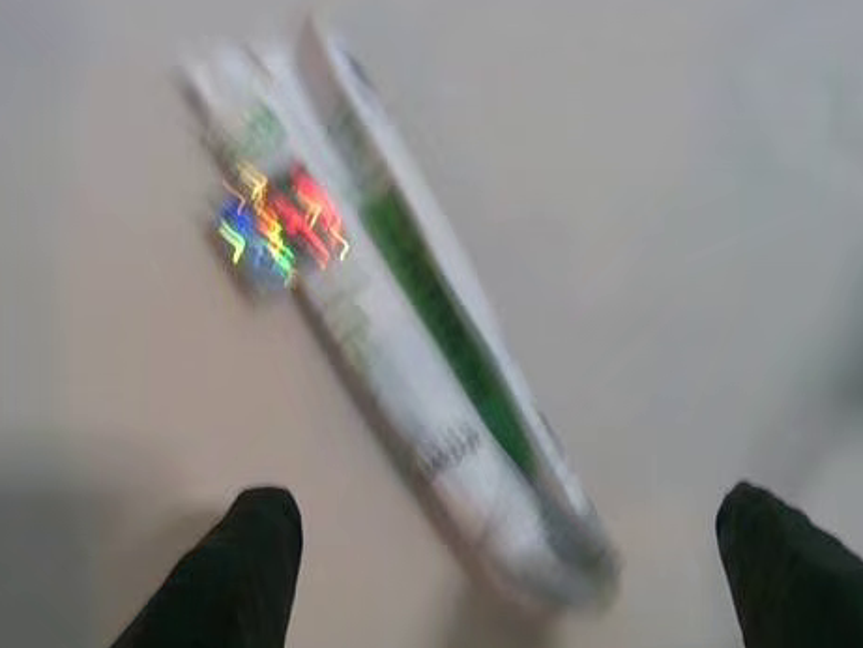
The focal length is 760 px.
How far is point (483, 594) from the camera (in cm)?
14.2
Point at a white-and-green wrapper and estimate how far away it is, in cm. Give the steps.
Position in the image: (394, 302)
Endpoints: (228, 45), (536, 608)
Size in the image = sqrt((536 - 228)^2 + (608 - 45)^2) = 642 px
Physical size ≈ 13.5 cm
Depth = focal length * physical size / size in the image = 760 * 13.5 / 642 = 16.0 cm
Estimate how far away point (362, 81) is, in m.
0.168
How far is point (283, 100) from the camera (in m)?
0.163
